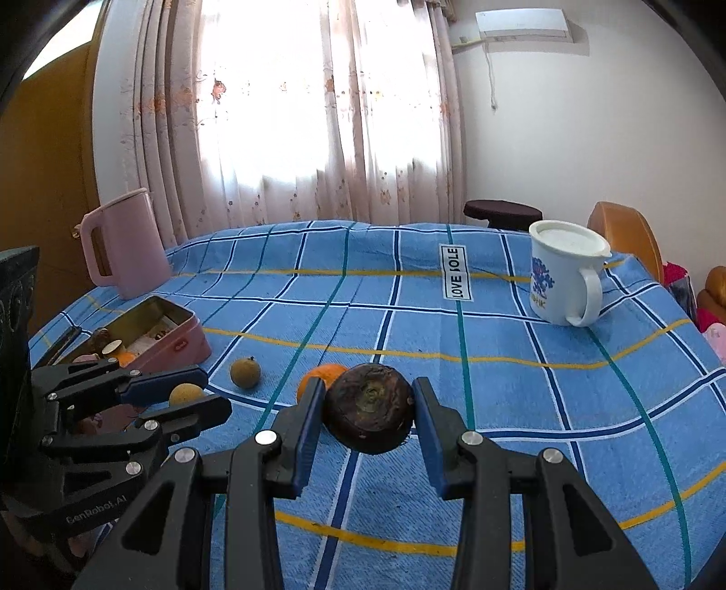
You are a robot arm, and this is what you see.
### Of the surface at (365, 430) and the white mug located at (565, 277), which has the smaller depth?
surface at (365, 430)

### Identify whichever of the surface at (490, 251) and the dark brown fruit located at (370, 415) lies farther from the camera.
surface at (490, 251)

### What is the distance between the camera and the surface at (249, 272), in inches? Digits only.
17

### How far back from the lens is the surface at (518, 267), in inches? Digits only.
13

